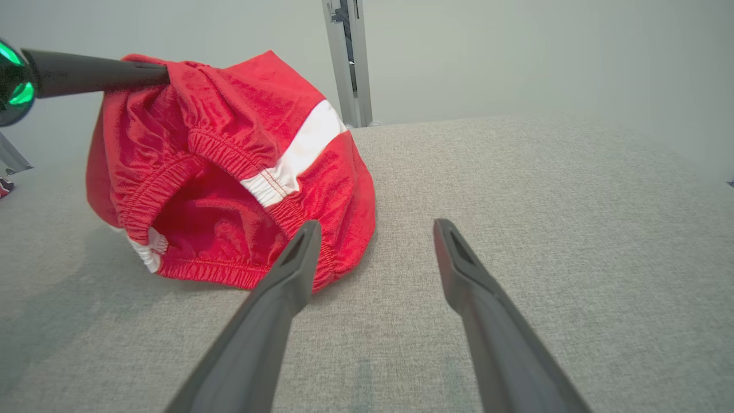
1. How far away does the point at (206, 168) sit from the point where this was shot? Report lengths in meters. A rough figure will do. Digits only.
0.20
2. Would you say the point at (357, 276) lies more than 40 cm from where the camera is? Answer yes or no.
No
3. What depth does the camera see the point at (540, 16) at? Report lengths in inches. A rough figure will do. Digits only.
23
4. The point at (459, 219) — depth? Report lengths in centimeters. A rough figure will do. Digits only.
24
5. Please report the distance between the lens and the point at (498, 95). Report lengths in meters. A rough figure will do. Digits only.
0.68
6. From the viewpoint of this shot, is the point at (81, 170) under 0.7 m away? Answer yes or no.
Yes
